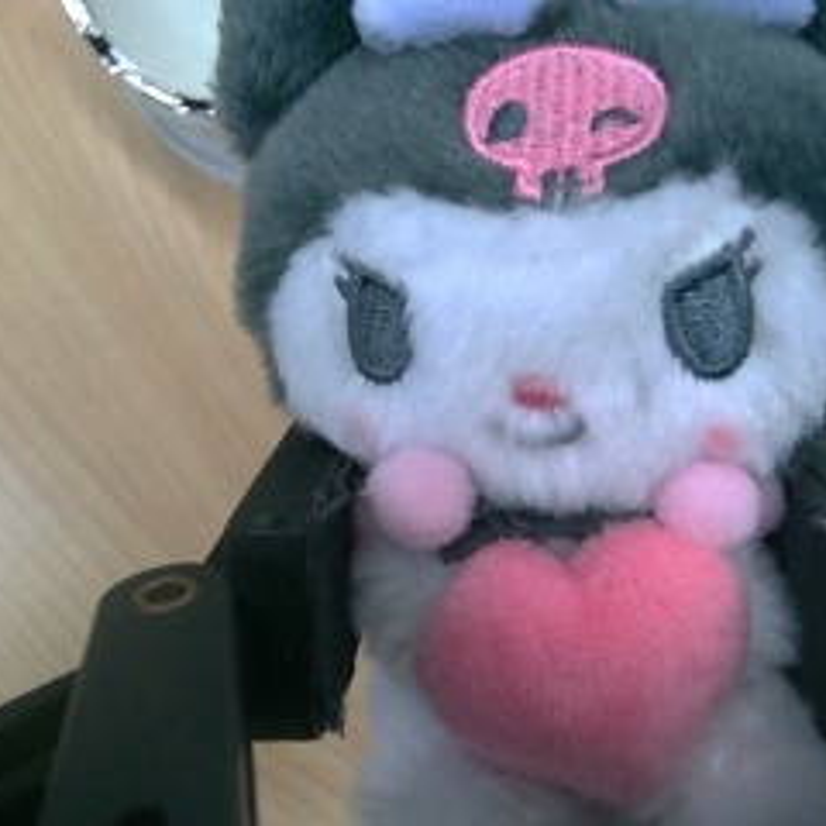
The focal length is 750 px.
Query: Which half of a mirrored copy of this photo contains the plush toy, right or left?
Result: Left
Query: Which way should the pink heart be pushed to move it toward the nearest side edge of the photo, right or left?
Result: Right
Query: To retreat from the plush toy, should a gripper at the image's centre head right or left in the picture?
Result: Left
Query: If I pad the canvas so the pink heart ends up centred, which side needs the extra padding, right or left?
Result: Right
